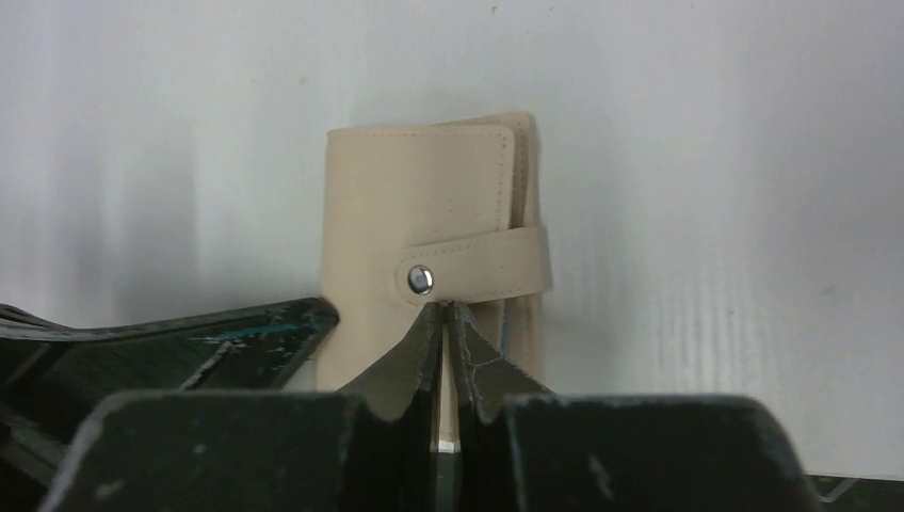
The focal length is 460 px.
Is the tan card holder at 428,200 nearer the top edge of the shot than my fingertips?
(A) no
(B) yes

B

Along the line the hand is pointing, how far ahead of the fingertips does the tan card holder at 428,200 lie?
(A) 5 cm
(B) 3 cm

B

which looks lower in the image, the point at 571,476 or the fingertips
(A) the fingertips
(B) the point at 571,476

B

